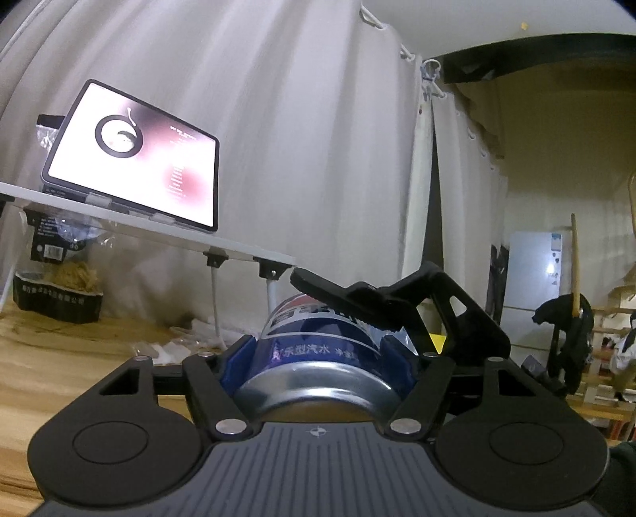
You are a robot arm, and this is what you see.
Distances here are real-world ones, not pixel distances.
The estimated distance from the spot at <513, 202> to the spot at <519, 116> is 0.91 m.
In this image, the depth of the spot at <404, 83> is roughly 1.18 m.
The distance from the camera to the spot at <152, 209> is 0.30 m.
